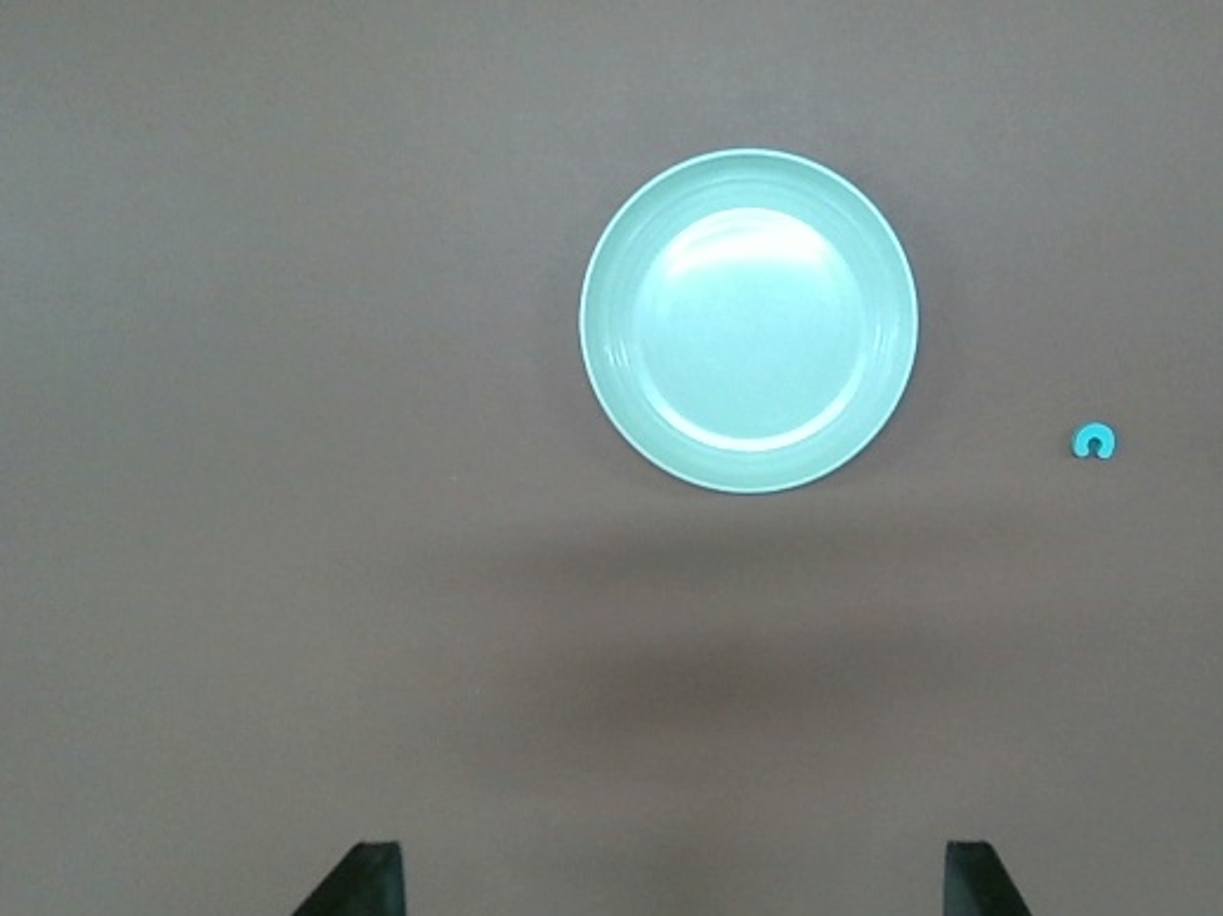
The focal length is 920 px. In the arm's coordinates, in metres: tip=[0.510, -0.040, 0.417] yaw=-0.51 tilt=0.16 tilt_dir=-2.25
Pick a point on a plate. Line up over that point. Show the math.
Plate: pixel (751, 291)
Going straight down, the gripper lands at: (734, 456)
Gap right in the picture ≈ 0.012 m
Gap up in the picture ≈ 0.098 m
Picture right, in the arm's axes = (cos(yaw), sin(yaw)) = (cos(-0.51), sin(-0.51)) = (0.873, -0.488)
Picture up, in the arm's axes = (-sin(yaw), cos(yaw)) = (0.488, 0.873)
Move = gap right · picture right + gap up · picture up = 0.012 · (0.873, -0.488) + 0.098 · (0.488, 0.873) = (0.058, 0.080) m
Target = tip + move = (0.510, -0.040) + (0.058, 0.080) = (0.568, 0.040) m
Length of the move = √(0.058² + 0.080²) = 0.099 m
Lined up before moving (within 0.02 m)? 0.099 ≥ 0.02, so no
